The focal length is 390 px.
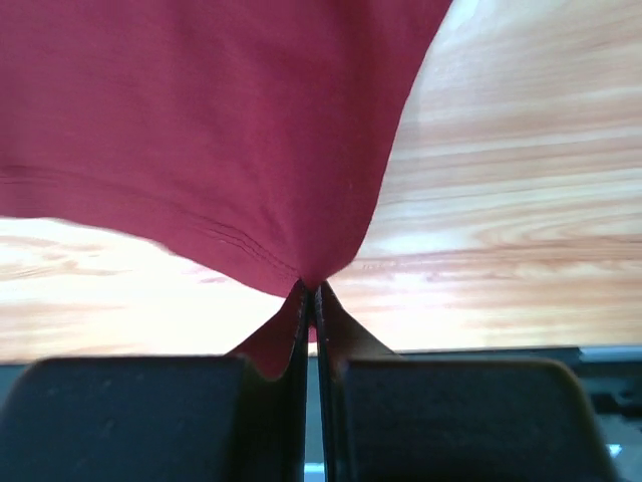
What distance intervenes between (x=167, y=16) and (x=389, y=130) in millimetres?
84

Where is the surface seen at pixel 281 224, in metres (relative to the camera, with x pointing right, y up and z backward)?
(-0.015, 0.006, -0.164)

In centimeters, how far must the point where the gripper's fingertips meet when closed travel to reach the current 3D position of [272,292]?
4.9

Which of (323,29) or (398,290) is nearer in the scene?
(323,29)

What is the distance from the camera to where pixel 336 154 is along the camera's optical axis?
146 mm

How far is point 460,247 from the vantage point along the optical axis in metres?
0.17

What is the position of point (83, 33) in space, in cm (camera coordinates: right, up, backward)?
(-7.9, 7.0, -13.0)

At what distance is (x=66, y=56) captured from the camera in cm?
13.5

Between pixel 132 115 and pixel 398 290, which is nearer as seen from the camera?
pixel 132 115

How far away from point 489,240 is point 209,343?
0.516 ft

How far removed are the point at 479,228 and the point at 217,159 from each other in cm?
11.3

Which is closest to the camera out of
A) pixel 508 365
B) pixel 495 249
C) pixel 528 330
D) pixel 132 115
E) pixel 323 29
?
pixel 508 365

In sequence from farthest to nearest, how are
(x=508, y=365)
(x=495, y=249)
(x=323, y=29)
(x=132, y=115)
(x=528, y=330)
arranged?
(x=528, y=330) > (x=495, y=249) > (x=132, y=115) > (x=323, y=29) > (x=508, y=365)

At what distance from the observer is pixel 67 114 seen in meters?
0.15

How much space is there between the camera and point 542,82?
0.429 feet

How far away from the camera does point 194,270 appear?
18.9cm

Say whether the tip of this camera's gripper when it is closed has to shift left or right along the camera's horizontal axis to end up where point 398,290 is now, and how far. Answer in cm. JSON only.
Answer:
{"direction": "right", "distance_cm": 4.1}

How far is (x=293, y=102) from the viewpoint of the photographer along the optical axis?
0.447ft

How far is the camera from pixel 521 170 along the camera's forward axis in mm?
149

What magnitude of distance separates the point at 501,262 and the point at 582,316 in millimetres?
59

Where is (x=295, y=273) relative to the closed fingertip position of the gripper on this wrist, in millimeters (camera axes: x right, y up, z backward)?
(-9, 4, -33)

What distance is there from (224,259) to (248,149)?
0.06m

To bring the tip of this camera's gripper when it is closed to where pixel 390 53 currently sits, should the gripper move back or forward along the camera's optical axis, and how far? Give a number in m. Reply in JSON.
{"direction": "back", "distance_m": 0.022}

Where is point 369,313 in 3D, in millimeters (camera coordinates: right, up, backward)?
(27, -38, -200)

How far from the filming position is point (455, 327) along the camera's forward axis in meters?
0.20

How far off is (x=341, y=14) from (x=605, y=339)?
206 millimetres

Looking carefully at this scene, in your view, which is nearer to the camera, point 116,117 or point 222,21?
point 222,21
